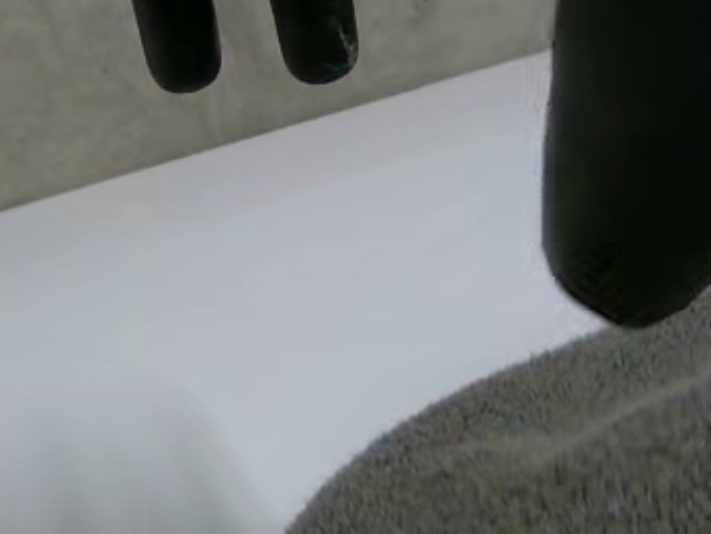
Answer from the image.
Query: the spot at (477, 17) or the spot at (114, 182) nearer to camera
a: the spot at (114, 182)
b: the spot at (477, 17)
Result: a: the spot at (114, 182)
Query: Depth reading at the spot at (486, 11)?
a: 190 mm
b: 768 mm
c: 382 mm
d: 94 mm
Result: b: 768 mm
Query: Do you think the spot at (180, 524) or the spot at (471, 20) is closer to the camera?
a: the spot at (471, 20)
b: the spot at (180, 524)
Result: b: the spot at (180, 524)
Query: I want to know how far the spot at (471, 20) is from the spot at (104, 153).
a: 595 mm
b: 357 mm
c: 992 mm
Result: b: 357 mm
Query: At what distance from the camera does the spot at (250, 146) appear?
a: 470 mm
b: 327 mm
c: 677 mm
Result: c: 677 mm
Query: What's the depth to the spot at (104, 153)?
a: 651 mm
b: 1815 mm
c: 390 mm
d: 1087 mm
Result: a: 651 mm
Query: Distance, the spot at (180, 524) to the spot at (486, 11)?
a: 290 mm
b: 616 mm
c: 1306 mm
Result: b: 616 mm
